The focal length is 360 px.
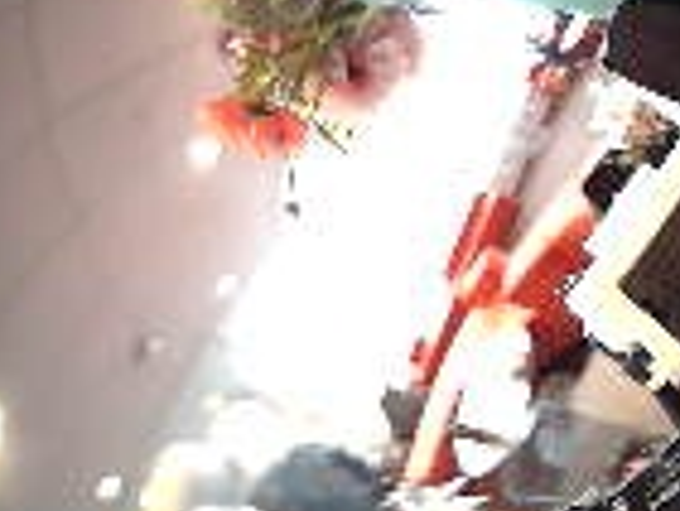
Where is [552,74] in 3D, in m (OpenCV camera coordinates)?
(2.368, -2.247, 3.581)

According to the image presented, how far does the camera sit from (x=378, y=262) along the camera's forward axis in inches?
197.28

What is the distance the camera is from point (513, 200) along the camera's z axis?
13.777 ft

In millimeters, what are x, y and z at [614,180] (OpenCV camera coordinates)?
(858, -258, 931)

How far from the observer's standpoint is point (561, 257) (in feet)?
4.92

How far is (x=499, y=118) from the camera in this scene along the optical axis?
4078mm

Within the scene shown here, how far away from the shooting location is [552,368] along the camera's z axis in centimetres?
200.1

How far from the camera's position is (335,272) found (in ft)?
16.67

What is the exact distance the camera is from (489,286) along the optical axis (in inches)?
102.87

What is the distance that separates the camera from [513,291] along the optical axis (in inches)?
69.44

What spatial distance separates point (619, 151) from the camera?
883 mm
